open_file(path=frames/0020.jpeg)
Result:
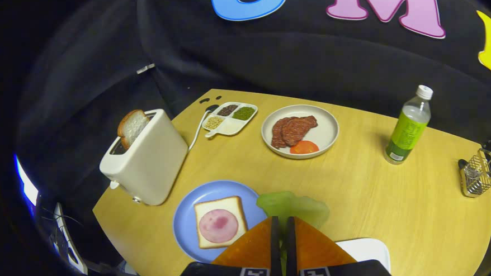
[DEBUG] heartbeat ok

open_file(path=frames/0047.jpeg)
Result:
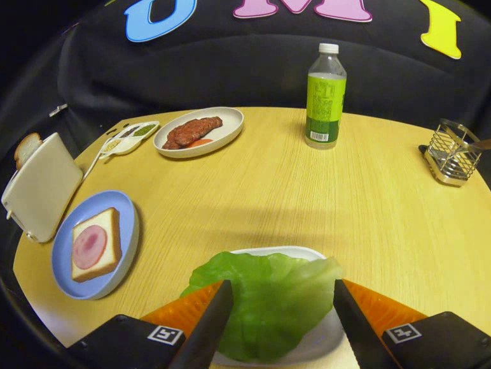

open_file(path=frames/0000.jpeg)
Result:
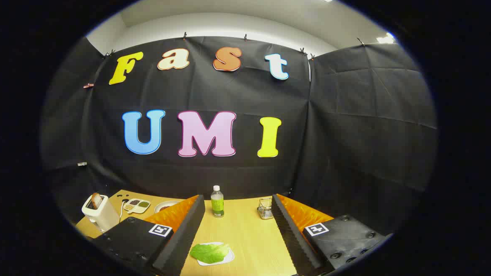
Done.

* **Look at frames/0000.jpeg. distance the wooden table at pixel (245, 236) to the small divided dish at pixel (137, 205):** 63.1 centimeters
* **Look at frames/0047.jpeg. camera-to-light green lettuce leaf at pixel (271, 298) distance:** 14.7 centimeters
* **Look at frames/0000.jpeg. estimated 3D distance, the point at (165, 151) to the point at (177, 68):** 68.4 centimeters
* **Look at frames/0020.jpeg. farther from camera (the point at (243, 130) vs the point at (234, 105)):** the point at (234, 105)
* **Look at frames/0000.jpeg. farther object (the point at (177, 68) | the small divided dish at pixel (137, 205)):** the point at (177, 68)
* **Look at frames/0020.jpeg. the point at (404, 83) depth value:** 38.0 centimeters
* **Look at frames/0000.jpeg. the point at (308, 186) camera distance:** 95.1 centimeters
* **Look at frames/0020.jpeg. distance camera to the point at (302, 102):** 59.6 centimeters
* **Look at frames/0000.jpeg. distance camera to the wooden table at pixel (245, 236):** 43.6 centimeters
